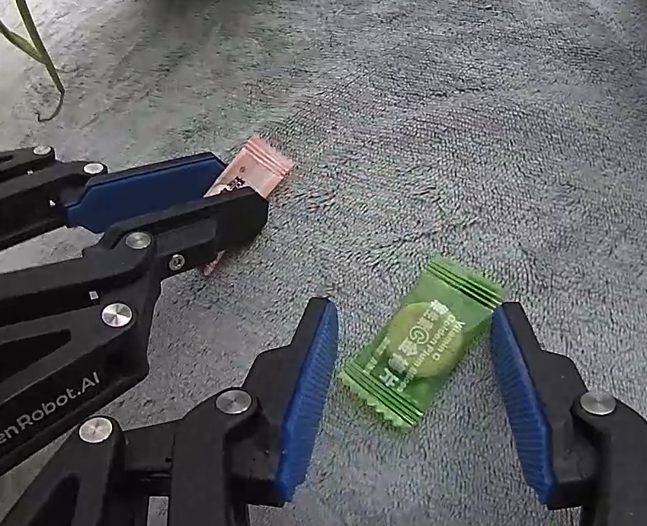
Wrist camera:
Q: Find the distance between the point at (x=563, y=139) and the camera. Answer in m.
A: 0.129 m
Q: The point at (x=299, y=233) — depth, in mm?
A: 151 mm
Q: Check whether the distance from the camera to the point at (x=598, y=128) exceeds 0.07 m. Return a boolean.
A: True
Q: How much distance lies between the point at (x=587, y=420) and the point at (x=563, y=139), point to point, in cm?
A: 9.5 cm
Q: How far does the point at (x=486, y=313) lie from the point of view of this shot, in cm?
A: 12.0 cm
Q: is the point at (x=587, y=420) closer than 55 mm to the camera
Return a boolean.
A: False
